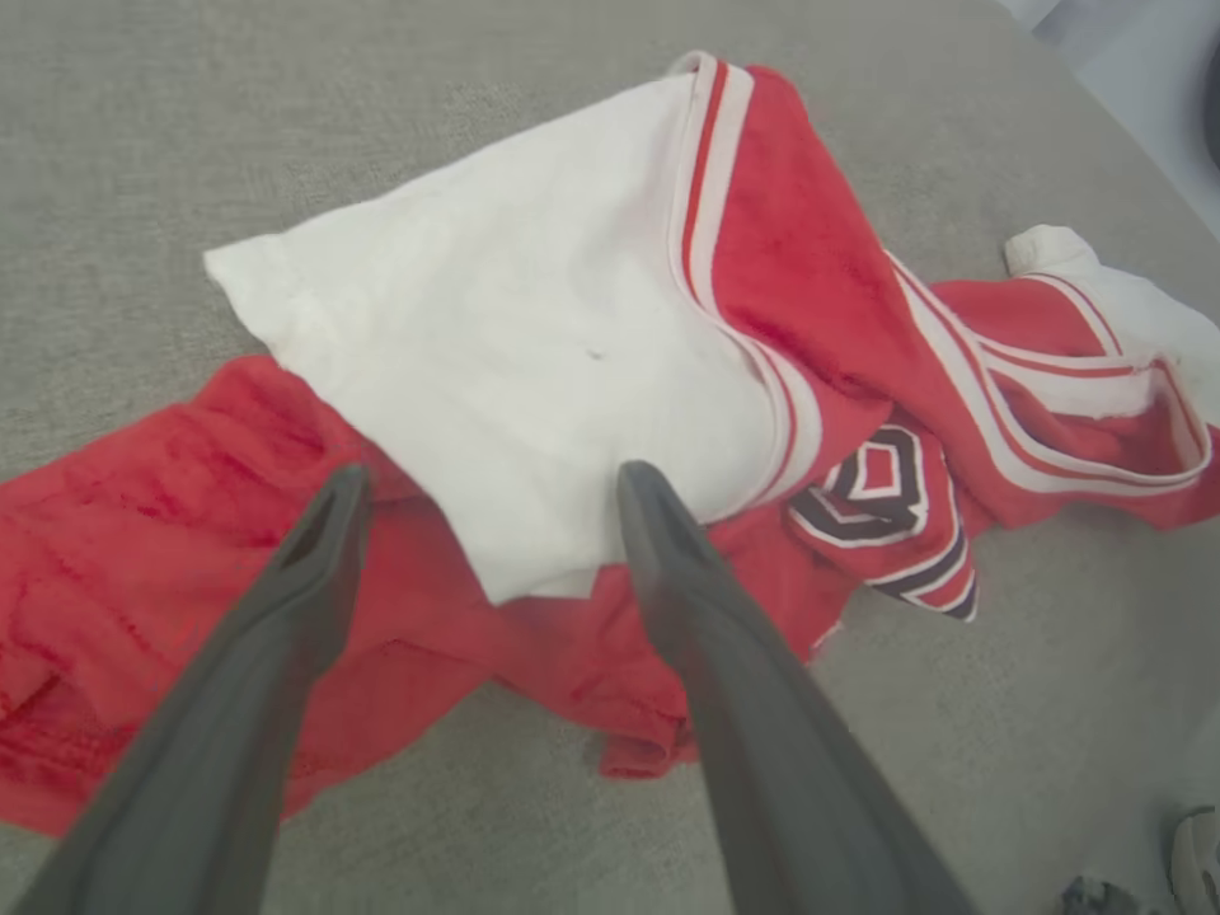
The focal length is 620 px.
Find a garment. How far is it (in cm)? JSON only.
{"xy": [944, 408], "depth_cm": 17.2}
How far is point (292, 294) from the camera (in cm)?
13.3
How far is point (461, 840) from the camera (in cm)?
14.0
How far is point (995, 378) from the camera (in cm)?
19.8
